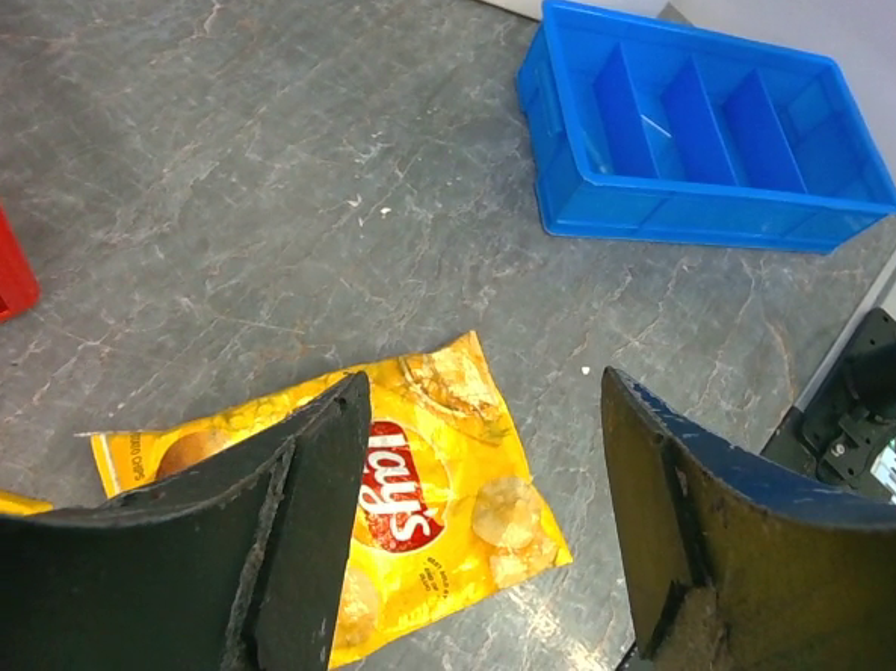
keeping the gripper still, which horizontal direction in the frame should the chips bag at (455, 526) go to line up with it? right
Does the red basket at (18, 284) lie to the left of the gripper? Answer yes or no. yes
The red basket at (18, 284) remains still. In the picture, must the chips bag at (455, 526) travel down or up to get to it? up
